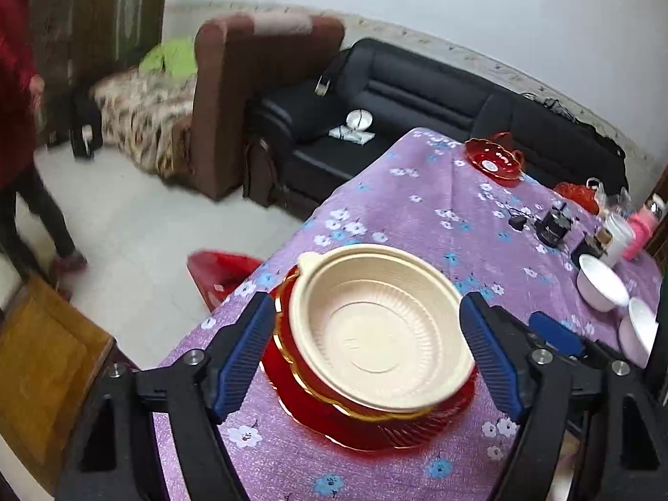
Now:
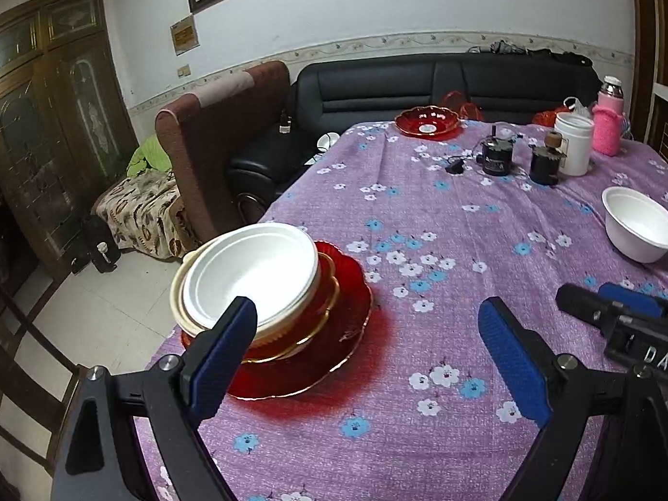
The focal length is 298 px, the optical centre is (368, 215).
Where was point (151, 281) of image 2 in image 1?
[122, 186]
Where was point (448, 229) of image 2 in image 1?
[512, 288]
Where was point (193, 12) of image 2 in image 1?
out of view
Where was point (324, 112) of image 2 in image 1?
[365, 89]
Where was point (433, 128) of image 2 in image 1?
[494, 168]
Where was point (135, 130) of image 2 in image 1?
[164, 25]
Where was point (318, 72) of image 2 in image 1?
[376, 49]
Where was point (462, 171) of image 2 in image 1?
[521, 228]
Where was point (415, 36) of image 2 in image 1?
[481, 58]
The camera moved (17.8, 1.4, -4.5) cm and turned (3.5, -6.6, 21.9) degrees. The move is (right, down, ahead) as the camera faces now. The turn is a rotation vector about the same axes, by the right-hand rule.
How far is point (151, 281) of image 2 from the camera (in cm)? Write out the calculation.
In image 1: (122, 186)
Lens distortion: too large to triangulate
Depth: about 151.4 cm
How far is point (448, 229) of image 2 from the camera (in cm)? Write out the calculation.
In image 1: (512, 288)
Lens distortion: too large to triangulate
Depth: about 41.3 cm
